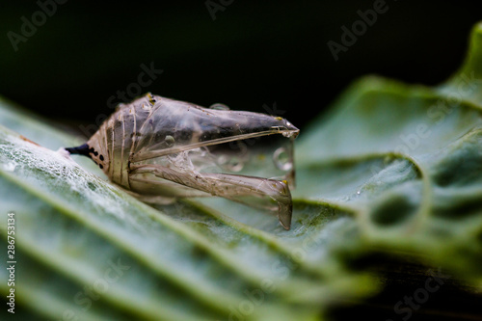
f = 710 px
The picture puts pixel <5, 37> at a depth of 0.125 metres.
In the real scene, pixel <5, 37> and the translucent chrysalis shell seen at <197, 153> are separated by 0.057 metres, point to point.
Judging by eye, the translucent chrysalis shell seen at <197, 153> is 0.086 metres from the camera.
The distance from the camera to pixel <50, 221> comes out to 0.076 metres.
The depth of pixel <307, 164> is 0.108 metres.
